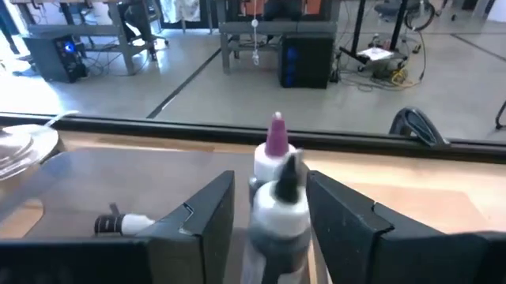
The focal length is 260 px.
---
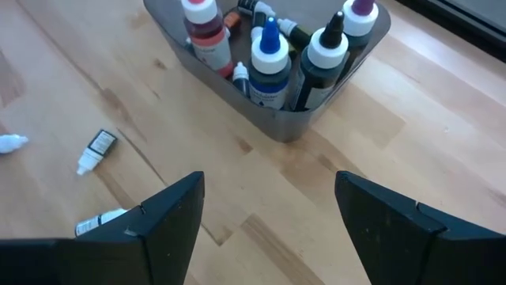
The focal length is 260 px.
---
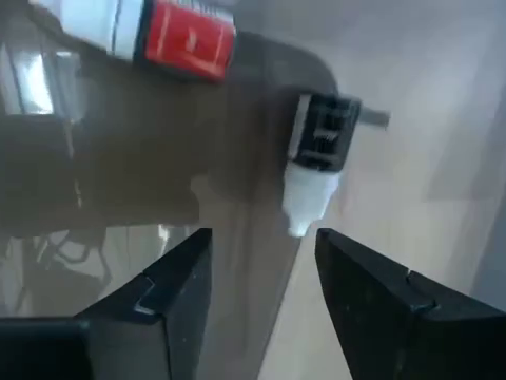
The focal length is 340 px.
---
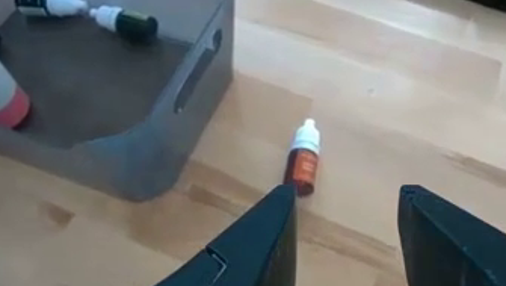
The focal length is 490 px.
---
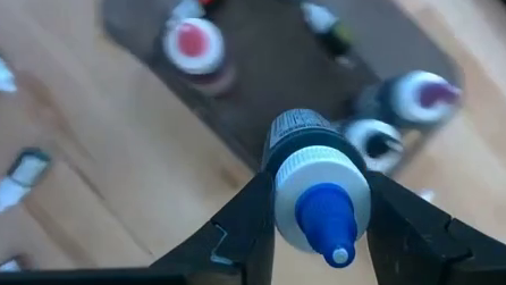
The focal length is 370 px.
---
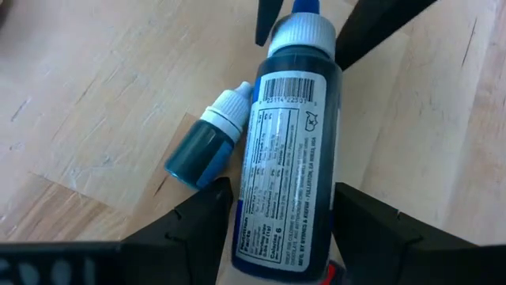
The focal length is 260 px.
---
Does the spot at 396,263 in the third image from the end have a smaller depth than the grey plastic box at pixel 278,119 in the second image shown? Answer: No.
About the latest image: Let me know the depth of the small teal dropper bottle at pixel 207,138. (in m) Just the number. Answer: 0.1
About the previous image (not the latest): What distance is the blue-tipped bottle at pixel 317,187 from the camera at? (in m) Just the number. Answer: 0.1
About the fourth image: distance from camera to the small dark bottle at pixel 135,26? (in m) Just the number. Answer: 0.4
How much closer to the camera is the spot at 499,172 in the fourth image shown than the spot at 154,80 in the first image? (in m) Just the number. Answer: 2.7
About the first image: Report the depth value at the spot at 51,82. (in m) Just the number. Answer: 3.0
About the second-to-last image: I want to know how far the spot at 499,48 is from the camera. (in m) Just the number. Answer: 0.3
